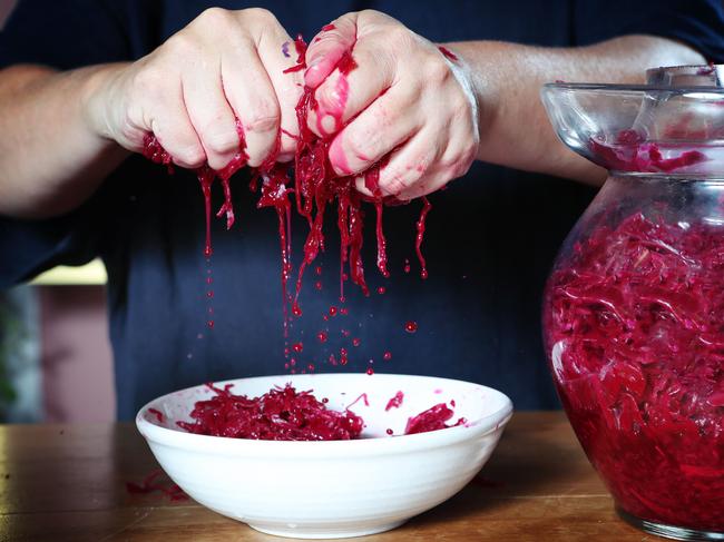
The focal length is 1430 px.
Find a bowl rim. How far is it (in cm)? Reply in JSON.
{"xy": [326, 446], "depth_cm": 78.6}
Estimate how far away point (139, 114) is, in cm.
87.0
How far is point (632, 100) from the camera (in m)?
0.82
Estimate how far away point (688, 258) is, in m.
0.80
